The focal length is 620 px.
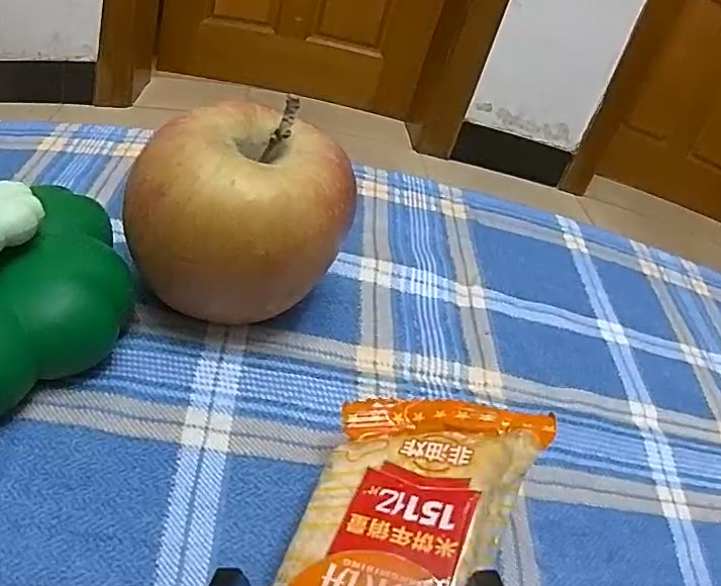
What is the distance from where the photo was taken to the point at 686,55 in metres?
1.720

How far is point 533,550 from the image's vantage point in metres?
0.153

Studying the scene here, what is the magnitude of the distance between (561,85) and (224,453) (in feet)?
5.511

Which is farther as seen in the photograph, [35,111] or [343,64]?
[343,64]

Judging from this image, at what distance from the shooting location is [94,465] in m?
0.141

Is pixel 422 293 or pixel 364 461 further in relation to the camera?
pixel 422 293

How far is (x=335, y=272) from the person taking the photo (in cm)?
22.7

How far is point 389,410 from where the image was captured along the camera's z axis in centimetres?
14.4

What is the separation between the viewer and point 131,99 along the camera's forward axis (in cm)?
158.7

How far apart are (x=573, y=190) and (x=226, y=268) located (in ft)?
5.917

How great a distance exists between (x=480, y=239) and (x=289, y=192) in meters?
0.130

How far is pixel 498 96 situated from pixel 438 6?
0.319 m

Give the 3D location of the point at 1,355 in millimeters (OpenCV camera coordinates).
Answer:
(-90, 11, 137)

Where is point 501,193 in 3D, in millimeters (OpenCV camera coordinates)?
(377, -279, 1653)

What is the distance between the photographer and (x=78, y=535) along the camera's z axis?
125 millimetres

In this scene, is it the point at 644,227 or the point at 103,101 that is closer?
the point at 103,101

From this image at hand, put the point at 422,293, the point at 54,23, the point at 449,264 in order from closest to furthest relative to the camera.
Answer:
the point at 422,293, the point at 449,264, the point at 54,23

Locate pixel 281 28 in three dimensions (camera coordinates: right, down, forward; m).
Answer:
(-0.226, -0.785, 1.703)

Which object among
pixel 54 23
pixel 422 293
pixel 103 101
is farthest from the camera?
pixel 103 101

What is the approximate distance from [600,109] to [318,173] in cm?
169.8

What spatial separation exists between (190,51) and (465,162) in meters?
0.875

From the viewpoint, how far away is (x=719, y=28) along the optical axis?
164.8 centimetres

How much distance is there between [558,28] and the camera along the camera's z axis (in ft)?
4.877
